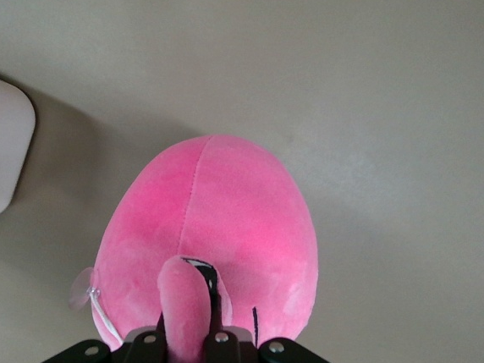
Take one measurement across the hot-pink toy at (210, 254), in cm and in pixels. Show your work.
Real size ≈ 14.2 cm
Edge pixels: (94, 320), (304, 202)
Size in pixels = √((304 − 94)² + (320 − 202)²) = 241 px
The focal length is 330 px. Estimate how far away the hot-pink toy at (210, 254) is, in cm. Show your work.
Depth = focal length × real size ÷ size in pixels = 330 × 14.2 ÷ 241 = 19.4 cm
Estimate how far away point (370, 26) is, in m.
0.39
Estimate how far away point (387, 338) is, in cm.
43.7
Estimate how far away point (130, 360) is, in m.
0.10
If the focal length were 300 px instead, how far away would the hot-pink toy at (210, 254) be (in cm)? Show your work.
Depth = focal length × real size ÷ size in pixels = 300 × 14.2 ÷ 241 = 17.7 cm
